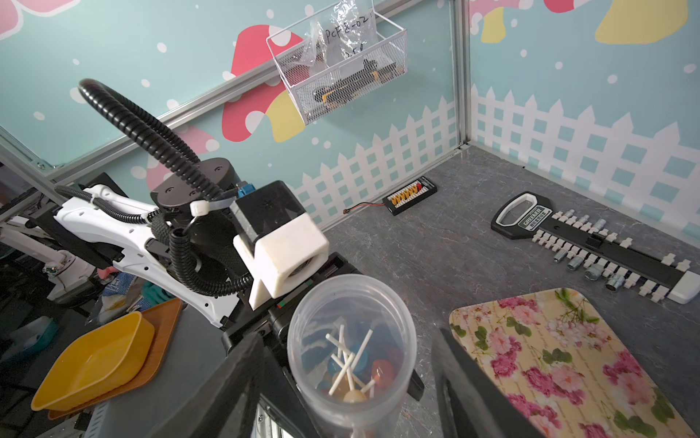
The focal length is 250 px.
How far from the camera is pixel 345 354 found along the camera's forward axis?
10.7cm

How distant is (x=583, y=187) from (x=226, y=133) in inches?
34.12

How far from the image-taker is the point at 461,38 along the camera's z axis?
0.676 metres

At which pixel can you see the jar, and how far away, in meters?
(402, 326), 0.111 meters

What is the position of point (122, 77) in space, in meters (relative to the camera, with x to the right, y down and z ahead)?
(-0.450, -0.253, 0.495)

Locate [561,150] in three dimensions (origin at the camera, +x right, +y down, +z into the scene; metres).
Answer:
(0.522, -0.139, 0.586)

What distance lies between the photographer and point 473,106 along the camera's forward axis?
778 millimetres

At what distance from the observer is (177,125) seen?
21.54 inches

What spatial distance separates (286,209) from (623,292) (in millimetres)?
569

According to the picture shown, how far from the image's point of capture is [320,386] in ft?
0.322

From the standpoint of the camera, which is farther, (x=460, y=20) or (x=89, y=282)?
(x=89, y=282)

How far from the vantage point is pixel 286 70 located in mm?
545

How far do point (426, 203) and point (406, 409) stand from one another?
1.482ft

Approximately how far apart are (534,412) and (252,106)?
0.745 metres

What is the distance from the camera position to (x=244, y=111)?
0.598 meters

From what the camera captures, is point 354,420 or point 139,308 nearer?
point 354,420

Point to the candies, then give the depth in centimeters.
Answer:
(352,368), 10.4 centimeters

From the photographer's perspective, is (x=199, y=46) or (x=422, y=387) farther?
(x=199, y=46)

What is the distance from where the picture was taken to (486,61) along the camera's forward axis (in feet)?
2.185
